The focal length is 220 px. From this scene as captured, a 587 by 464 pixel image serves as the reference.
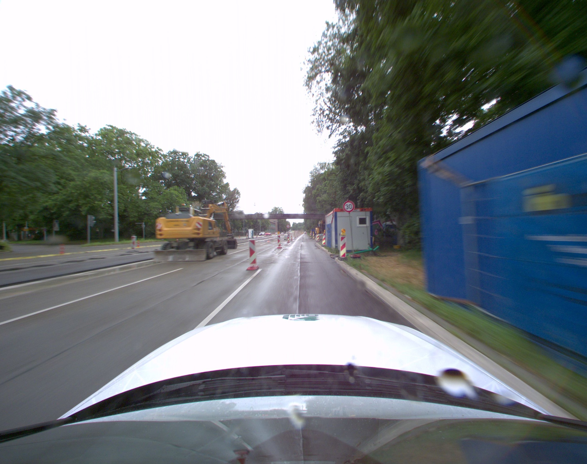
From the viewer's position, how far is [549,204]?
7.21ft

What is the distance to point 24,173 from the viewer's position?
19.1 meters

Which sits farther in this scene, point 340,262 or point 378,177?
point 340,262

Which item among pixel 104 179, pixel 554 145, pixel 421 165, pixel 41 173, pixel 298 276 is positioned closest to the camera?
pixel 554 145

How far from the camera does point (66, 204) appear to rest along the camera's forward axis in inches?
1435

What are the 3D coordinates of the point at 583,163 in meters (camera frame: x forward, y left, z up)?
(1.93, -2.52, 0.59)

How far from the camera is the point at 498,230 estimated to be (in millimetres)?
2794

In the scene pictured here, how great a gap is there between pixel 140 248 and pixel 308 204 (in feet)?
160

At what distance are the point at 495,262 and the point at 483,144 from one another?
158cm

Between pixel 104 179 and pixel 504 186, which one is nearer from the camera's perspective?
pixel 504 186

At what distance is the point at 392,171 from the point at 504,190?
5382 millimetres

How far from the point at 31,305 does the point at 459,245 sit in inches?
337

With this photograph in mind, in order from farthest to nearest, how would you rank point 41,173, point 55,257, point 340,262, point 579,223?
point 41,173 → point 55,257 → point 340,262 → point 579,223

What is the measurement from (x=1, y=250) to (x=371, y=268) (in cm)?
3291

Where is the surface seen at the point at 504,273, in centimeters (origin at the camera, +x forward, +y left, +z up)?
(273, -257, -52)

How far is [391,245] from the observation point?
52.1 feet

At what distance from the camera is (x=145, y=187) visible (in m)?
45.6

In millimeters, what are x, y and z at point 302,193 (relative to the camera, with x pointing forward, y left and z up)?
(68564, -1514, 11346)

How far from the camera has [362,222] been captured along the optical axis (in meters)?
14.3

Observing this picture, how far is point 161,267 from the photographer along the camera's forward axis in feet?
32.2

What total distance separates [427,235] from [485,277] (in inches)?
58.1

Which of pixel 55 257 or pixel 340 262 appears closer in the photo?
pixel 340 262

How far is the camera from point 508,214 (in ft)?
8.71
